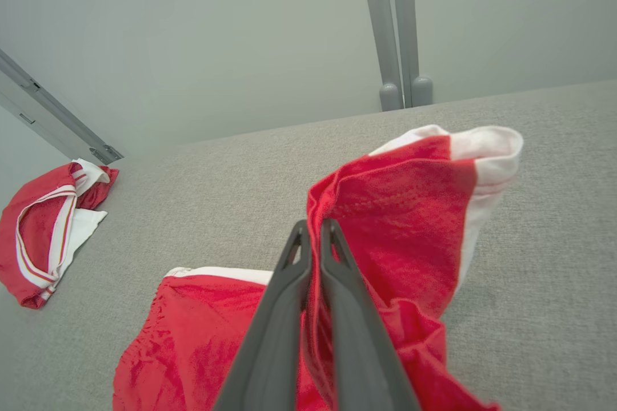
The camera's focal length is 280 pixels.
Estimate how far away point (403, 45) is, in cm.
52.6
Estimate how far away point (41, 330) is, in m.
0.324
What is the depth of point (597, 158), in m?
0.214
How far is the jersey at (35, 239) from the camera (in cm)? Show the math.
Physical span ~ 20.5 cm
Endpoints: (5, 286), (88, 162)
Apparent span = sqrt((88 - 5)**2 + (286 - 162)**2) = 149 px
Depth = focal length * physical span / apparent span = 280 * 20.5 / 149 = 38.5 cm
